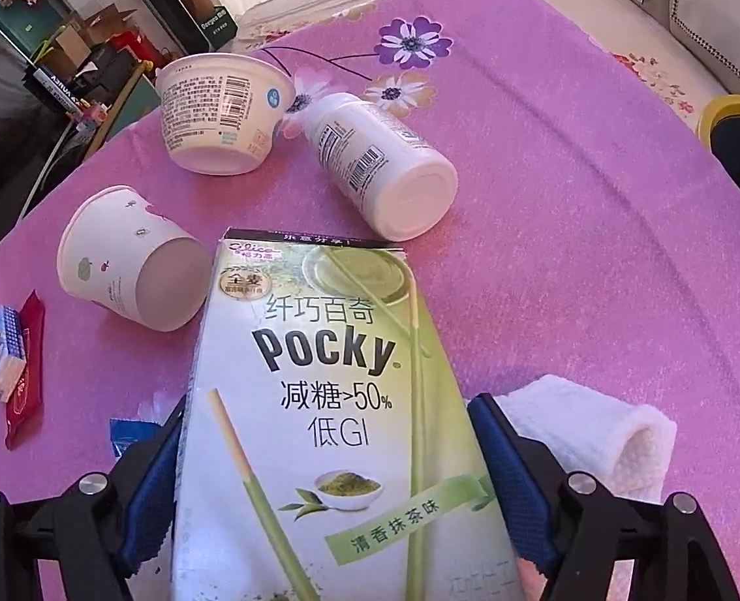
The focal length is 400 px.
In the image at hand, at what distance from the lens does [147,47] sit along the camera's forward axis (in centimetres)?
158.2

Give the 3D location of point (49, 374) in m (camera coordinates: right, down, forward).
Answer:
(-0.258, 0.062, 0.247)

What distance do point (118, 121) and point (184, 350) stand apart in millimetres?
1685

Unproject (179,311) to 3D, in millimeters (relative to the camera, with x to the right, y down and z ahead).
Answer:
(-111, 7, 217)

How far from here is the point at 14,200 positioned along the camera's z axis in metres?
1.107

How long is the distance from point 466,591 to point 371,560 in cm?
2.2

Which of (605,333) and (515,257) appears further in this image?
(515,257)

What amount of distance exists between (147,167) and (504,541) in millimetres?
367

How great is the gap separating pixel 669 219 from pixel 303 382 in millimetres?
205

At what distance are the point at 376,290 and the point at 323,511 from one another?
67mm

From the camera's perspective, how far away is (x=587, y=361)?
0.158 metres

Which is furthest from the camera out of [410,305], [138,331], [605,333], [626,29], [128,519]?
[626,29]

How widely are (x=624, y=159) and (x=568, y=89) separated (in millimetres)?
70

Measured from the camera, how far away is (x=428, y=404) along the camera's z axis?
0.100 meters

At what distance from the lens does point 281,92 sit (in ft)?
0.778

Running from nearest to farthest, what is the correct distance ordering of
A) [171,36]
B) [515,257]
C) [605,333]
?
[605,333], [515,257], [171,36]

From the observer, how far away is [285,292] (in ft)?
0.376

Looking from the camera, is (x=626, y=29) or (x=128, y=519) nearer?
(x=128, y=519)

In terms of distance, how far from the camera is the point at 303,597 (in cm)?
6.2

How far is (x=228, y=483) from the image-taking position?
7.6 centimetres

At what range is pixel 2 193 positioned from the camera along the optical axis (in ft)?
3.573

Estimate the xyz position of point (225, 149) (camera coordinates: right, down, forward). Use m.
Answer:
(-0.091, -0.097, 0.232)

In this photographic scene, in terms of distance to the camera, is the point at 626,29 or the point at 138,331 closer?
the point at 138,331
